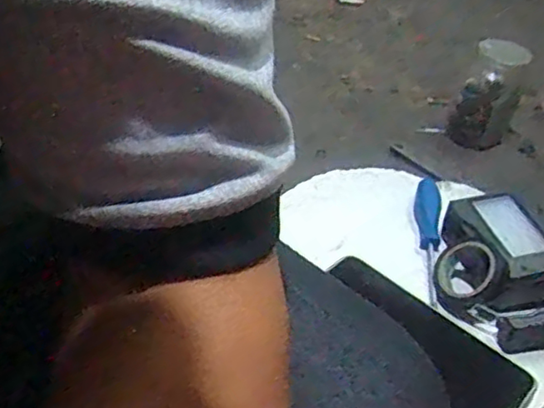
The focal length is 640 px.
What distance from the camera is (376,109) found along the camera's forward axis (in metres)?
1.246

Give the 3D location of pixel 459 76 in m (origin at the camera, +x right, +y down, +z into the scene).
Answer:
(0.322, -0.220, 1.122)

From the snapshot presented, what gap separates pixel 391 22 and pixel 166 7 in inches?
49.61

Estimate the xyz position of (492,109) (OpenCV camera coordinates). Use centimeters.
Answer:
(35.1, -15.1, 104.1)

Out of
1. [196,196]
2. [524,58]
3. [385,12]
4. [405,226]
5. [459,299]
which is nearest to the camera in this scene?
[196,196]

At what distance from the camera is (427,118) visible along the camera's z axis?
117.7 cm

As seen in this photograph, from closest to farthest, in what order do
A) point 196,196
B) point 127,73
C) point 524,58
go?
point 127,73, point 196,196, point 524,58

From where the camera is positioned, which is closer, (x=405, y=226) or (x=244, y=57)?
(x=244, y=57)

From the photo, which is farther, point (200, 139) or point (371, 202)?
point (371, 202)

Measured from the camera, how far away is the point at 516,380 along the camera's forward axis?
1.488ft

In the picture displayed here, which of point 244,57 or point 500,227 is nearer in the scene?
point 244,57

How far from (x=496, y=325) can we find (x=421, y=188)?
15.4 centimetres

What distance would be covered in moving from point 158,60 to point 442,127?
104.4 cm

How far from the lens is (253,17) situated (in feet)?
0.592

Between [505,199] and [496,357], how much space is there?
0.152 meters

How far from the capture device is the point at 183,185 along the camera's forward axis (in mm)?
194

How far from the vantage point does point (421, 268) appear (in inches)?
21.57

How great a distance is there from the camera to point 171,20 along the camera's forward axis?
157 mm

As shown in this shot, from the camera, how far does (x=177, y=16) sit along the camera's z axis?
0.520 feet

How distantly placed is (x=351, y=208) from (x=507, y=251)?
0.525ft

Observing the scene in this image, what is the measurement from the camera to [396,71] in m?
1.238

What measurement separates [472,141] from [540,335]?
67.4cm

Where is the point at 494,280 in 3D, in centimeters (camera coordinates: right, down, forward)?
(17.4, 6.0, 51.2)
